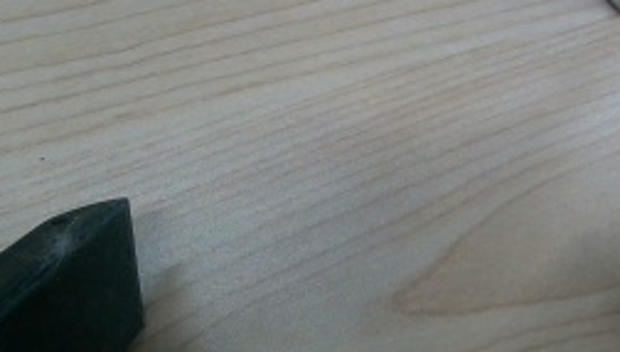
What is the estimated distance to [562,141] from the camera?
0.370 ft

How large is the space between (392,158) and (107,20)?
7.8cm

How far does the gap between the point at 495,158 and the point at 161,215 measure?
0.232ft

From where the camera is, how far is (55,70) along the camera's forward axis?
0.422ft

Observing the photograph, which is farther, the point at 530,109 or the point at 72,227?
the point at 530,109

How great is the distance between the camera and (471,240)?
104mm

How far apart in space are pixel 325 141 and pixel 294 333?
0.04 meters

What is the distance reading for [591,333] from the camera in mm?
93

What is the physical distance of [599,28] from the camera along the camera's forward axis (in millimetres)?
127

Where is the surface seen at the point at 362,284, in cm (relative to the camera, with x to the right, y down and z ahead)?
(1.0, 2.1, 10.1)

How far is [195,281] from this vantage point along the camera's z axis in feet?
0.34

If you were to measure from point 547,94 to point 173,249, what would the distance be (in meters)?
0.09

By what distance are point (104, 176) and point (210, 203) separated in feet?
0.08

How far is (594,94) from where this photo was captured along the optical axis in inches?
4.65

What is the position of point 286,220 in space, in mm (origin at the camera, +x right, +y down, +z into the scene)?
(-5, 9, 108)

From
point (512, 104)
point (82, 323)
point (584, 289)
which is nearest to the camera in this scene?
point (82, 323)

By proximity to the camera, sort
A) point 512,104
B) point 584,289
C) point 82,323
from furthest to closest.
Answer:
point 512,104, point 584,289, point 82,323

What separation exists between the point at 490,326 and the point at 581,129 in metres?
0.05

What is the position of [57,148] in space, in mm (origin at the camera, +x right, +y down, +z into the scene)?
(-54, -6, 119)

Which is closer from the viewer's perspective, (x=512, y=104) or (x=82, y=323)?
(x=82, y=323)

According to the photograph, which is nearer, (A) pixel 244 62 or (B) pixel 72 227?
(B) pixel 72 227

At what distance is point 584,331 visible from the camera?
93 mm

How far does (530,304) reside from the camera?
97 mm
